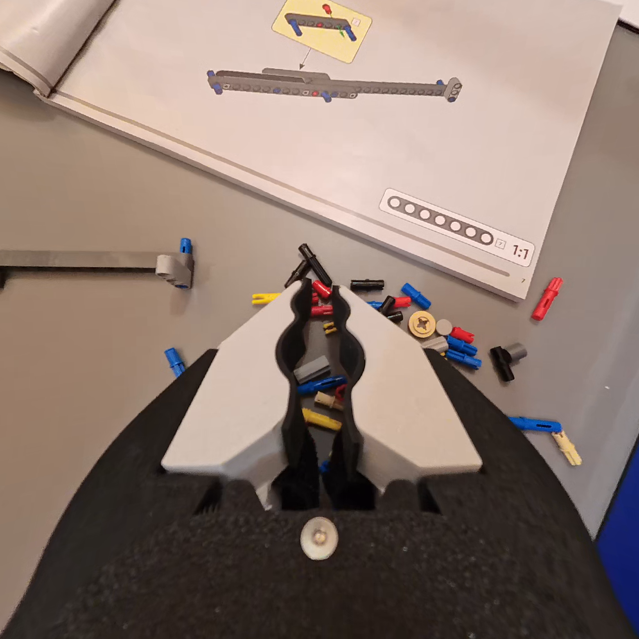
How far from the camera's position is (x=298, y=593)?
1.72 inches

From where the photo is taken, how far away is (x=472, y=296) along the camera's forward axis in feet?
0.51

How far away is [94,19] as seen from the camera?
17.3 centimetres

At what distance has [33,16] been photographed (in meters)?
0.16

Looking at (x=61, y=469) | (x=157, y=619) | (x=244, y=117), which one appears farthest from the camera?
(x=244, y=117)

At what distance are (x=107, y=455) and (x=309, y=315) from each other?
0.284 feet

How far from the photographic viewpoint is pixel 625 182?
0.547 feet

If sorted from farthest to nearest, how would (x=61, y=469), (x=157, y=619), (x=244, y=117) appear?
(x=244, y=117), (x=61, y=469), (x=157, y=619)

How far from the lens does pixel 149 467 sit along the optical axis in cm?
6.4

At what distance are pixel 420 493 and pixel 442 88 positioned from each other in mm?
202

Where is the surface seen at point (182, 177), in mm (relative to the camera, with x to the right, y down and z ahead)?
(-71, -74, 166)

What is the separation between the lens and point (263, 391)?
81 millimetres

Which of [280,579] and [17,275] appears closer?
[280,579]

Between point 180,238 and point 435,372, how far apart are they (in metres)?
0.14

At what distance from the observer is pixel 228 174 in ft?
0.53

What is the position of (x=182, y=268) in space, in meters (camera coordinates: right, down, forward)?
(-0.061, -0.023, 0.143)

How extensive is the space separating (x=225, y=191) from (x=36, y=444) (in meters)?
0.14

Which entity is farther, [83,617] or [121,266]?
[121,266]

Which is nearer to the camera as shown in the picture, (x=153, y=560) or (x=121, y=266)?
(x=153, y=560)

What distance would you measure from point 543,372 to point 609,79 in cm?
17.8

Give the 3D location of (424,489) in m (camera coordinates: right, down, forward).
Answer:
(0.021, 0.033, 0.060)

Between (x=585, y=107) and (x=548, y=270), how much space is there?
0.10m

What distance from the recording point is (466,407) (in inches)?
2.98
